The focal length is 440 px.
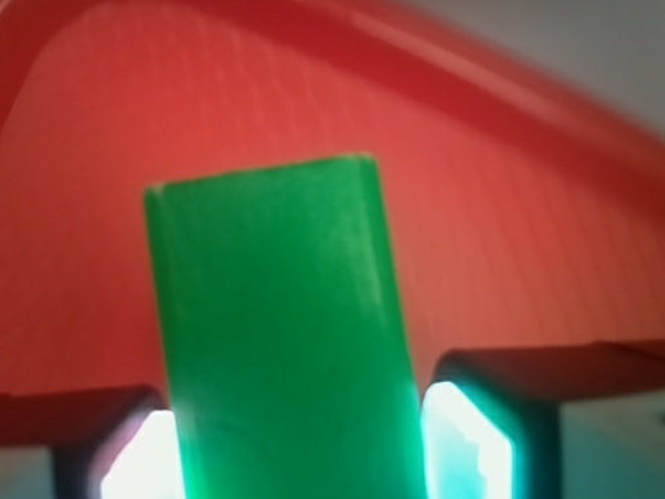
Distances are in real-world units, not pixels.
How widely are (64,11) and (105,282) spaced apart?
81 millimetres

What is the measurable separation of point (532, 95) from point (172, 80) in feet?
0.339

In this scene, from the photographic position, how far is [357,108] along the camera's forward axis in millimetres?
131

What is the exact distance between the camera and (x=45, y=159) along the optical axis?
12.2 cm

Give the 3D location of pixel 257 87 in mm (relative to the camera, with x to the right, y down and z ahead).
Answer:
(-22, -48, 128)

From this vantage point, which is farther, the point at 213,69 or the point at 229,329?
the point at 213,69

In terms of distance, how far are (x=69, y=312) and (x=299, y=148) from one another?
0.271ft

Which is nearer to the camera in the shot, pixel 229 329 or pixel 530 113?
pixel 229 329

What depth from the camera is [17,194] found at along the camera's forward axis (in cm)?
12.1

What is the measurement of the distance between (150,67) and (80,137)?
2.9cm

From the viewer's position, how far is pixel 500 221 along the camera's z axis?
0.133m

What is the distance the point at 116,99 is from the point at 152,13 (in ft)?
0.091

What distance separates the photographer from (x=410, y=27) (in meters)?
0.120

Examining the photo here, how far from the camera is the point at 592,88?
0.468ft

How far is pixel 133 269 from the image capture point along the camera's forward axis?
123mm

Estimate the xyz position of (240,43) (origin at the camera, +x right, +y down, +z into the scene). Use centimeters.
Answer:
(-2.7, -6.1, 12.8)

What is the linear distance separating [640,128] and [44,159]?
17.7 centimetres

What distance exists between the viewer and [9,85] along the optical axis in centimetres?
11.9

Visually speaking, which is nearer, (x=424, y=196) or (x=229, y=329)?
(x=229, y=329)

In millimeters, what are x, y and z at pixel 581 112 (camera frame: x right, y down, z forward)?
(71, -39, 126)

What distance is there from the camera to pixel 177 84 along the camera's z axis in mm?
126
